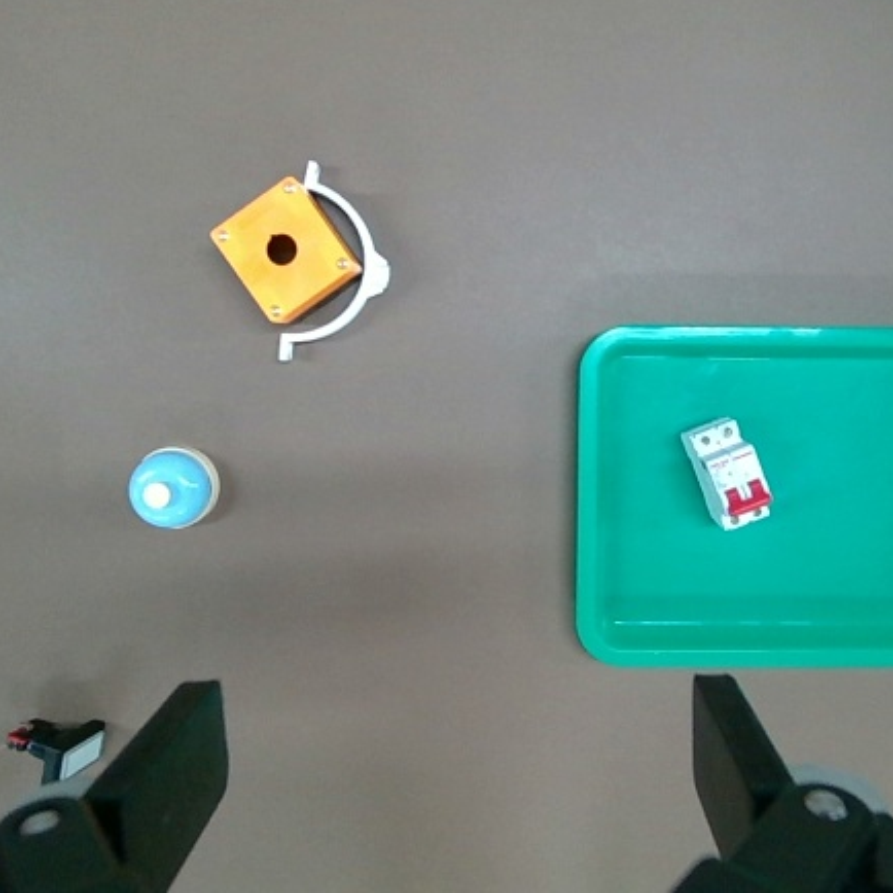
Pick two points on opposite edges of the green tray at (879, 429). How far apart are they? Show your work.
Actual size: about 26.0 cm
Opposite edges: (795, 328), (795, 665)
Apparent size = 665 - 328 = 337 px
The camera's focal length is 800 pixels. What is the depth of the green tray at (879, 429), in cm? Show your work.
Distance from the camera = focal length * actual size / apparent size = 800 * 26.0 / 337 = 61.7 cm
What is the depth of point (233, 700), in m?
0.642
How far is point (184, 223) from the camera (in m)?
0.614
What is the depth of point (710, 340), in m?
0.599
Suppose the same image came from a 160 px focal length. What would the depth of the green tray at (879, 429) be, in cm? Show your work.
Distance from the camera = focal length * actual size / apparent size = 160 * 26.0 / 337 = 12.3 cm
